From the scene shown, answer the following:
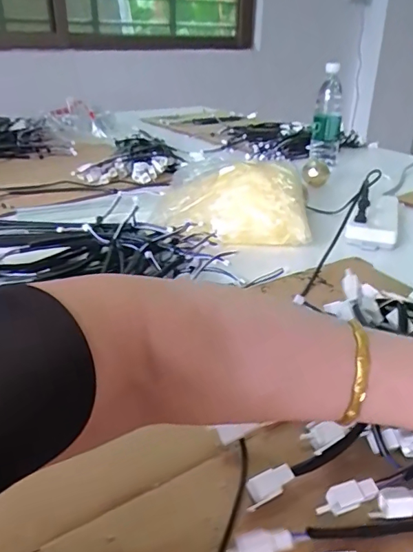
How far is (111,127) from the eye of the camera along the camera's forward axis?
1595 mm

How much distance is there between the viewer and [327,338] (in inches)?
9.80

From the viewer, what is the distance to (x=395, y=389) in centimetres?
24.9

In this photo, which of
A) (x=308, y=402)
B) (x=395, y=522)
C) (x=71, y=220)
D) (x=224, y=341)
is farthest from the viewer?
(x=71, y=220)

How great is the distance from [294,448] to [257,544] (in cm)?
9.8

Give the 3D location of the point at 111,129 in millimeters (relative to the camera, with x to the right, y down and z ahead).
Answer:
(-323, -499, 1596)

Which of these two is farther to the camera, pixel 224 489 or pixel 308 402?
pixel 224 489

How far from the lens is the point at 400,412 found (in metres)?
0.253

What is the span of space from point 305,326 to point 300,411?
5.0 centimetres

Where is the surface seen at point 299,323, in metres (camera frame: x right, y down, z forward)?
(0.048, 0.025, 0.242)

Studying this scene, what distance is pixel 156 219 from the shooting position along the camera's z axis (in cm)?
72.4

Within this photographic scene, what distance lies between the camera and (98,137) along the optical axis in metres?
1.381

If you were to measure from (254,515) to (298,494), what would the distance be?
0.122 feet

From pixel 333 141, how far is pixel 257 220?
0.583 m

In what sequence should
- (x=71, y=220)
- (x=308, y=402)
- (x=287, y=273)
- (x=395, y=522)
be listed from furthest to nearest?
(x=71, y=220)
(x=287, y=273)
(x=395, y=522)
(x=308, y=402)

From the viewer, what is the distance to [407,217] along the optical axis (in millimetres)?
831

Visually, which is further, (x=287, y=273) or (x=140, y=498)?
(x=287, y=273)

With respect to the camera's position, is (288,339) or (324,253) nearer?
(288,339)

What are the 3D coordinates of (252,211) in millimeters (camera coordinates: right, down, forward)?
(67, -93, 672)

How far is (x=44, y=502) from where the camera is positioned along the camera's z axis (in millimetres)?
294

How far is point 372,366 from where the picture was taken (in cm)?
25.0

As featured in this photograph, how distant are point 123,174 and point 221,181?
0.342 metres
